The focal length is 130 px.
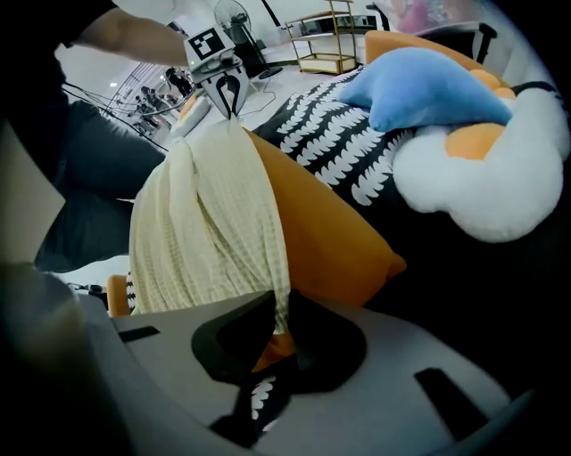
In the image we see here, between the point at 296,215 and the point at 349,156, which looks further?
the point at 349,156

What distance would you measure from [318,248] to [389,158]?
224 millimetres

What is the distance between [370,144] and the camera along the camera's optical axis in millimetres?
221

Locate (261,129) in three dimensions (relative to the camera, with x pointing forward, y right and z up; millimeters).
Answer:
(355, -67, 287)

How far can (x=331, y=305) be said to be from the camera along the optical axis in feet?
0.247

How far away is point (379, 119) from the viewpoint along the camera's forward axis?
0.517 ft

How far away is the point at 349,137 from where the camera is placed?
239 mm

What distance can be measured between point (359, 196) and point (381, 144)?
12.9 cm

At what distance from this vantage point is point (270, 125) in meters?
0.347

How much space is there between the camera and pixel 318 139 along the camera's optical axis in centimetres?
26.7

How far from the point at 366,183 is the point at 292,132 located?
0.734 ft

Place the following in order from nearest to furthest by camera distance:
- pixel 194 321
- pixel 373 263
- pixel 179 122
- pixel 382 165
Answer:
pixel 194 321 < pixel 373 263 < pixel 382 165 < pixel 179 122

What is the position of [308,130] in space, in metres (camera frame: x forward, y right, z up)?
(0.284, 0.058, 0.227)

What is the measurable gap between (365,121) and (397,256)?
0.296 m

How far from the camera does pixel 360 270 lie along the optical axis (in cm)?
13.6

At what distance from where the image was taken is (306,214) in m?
0.155

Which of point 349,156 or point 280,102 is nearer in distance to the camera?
point 349,156
